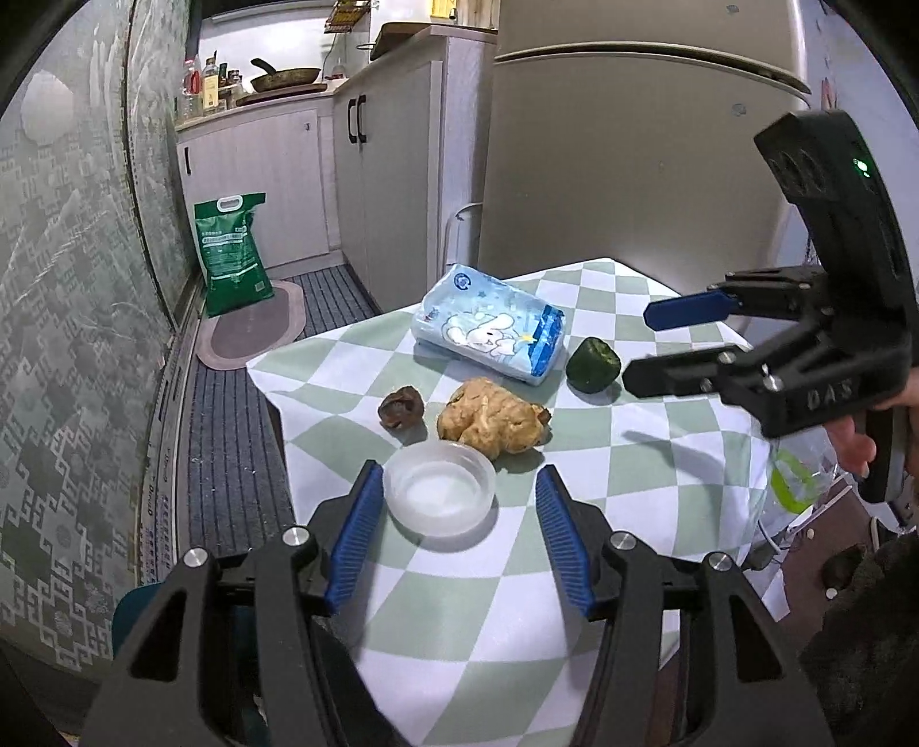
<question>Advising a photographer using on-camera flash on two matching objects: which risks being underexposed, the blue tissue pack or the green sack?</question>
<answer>The green sack</answer>
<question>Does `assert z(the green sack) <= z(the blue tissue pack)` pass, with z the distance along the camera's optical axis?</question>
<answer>No</answer>
